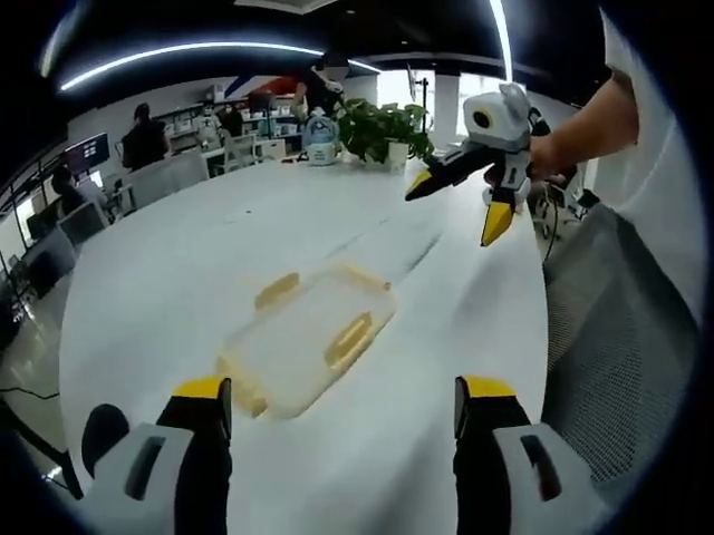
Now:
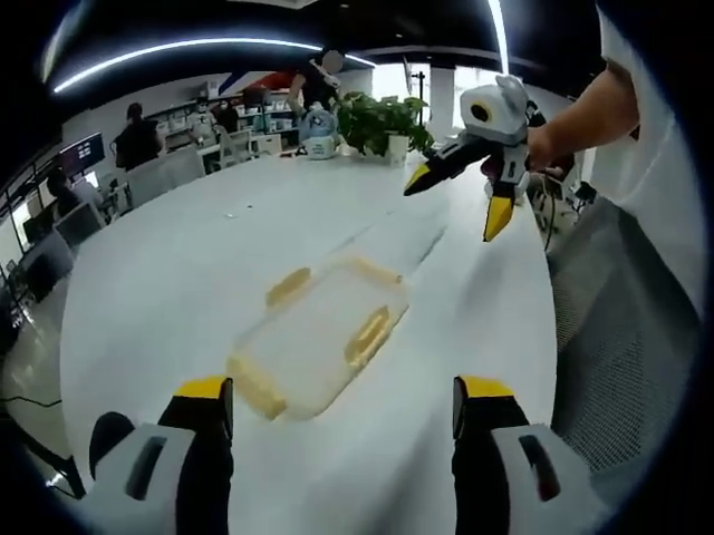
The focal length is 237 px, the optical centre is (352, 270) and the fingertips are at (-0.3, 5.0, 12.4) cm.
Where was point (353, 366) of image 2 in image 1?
[334, 369]
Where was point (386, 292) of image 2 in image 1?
[375, 299]
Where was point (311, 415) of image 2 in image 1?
[293, 415]
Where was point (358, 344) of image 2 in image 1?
[338, 349]
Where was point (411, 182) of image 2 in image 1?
[412, 187]
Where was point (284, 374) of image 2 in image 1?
[268, 374]
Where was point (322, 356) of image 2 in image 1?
[306, 358]
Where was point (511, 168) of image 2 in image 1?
[512, 175]
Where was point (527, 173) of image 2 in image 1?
[528, 179]
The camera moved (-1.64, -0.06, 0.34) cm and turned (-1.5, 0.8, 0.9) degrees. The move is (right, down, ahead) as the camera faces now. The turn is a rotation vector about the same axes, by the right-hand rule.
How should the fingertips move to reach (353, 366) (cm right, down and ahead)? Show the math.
Same point in image 1: (334, 369)
Lens distortion: small
Corrected for the turn = (334, 369) rotated by (1.5, -0.8, -0.9) degrees = (332, 362)
Parallax in x = 332 − 353 = -21 px
Pixels from centre = 332 − 352 = -20 px
Depth = (focal length × move right − pixels from centre × move ahead) / parallax = (237 × (-1.64) − (-20) × 0.34) / (-21) = (-388.68 − (-6.8)) / (-21) = -381.88 / (-21) = 18.2 cm
Right of the camera ≈ 0.0 cm
Down from the camera ≈ 7.8 cm
From the fingertips = (right, down, depth) − fingertips = (0.0, 7.8, 18.2) − (-0.3, 5.0, 12.4) = (0.3, 2.8, 5.8) cm
Between the fingers? no
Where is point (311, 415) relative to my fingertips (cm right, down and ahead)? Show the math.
Same point in image 1: (293, 415)
Lens distortion: too large to triangulate
Estimated depth ≈ 15.4 cm
Right of the camera ≈ -3.1 cm
Down from the camera ≈ 11.0 cm
From the fingertips = (right, down, depth) − fingertips = (-3.1, 11.0, 15.4) − (-0.3, 5.0, 12.4) = (-2.8, 6.0, 3.0) cm
Between the fingers? no
